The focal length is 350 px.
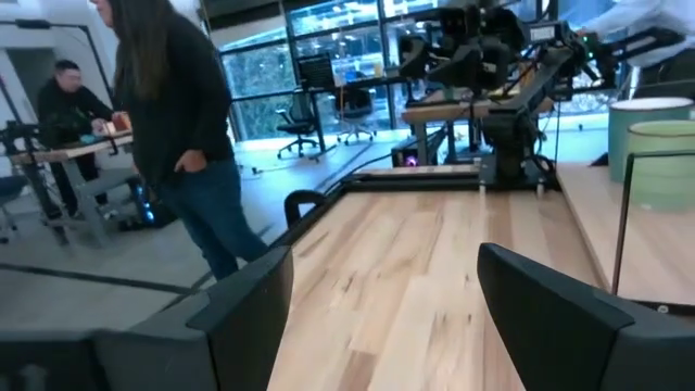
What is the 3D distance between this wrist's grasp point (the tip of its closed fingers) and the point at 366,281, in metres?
0.38

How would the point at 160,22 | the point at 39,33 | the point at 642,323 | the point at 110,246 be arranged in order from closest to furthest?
the point at 642,323 < the point at 160,22 < the point at 110,246 < the point at 39,33

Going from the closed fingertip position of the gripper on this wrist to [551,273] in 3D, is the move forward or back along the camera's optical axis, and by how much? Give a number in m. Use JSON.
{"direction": "back", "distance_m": 0.027}

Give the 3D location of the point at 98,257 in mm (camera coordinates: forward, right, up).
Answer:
(2784, -2019, -469)

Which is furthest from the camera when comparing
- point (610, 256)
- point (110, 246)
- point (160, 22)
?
point (110, 246)

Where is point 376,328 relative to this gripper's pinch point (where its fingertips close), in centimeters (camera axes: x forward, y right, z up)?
(28.1, 1.8, -12.4)

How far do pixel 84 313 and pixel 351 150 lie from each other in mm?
3419

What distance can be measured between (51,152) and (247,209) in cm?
156.7

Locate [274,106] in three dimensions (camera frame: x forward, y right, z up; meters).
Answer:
(5.090, -1.110, 1.336)

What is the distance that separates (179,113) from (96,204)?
2.45m

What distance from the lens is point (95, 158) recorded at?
3311 millimetres

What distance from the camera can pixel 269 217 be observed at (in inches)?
119.34

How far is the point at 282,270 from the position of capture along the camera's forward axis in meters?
0.09

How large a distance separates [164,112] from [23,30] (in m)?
3.60

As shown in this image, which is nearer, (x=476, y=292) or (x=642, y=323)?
(x=642, y=323)

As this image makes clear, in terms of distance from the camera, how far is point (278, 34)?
4779 millimetres

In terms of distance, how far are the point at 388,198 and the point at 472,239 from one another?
25.0 centimetres

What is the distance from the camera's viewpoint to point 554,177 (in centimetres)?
67.0

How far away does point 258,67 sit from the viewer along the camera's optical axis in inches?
196.24

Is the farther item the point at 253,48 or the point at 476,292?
the point at 253,48

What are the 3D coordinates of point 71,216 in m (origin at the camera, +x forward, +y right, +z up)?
(3.171, -2.549, -0.158)

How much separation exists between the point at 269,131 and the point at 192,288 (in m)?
3.46

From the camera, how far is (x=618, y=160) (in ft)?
1.76

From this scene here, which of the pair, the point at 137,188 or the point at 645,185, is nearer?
the point at 645,185

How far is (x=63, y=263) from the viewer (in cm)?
276.5

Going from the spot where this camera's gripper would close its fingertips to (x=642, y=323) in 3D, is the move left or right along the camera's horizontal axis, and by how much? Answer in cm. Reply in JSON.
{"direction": "right", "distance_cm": 3.9}

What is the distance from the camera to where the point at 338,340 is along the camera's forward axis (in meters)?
0.38
